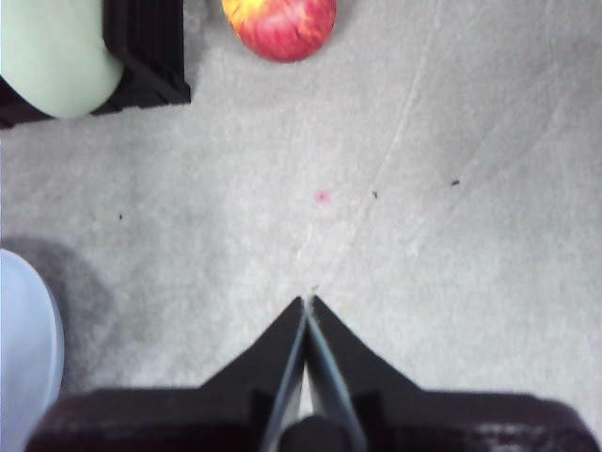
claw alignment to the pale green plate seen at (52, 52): Left by 12.8 cm, up by 7.6 cm.
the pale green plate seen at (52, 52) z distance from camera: 21.3 cm.
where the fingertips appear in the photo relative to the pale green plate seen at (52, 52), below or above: Below.
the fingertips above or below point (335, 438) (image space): Above.
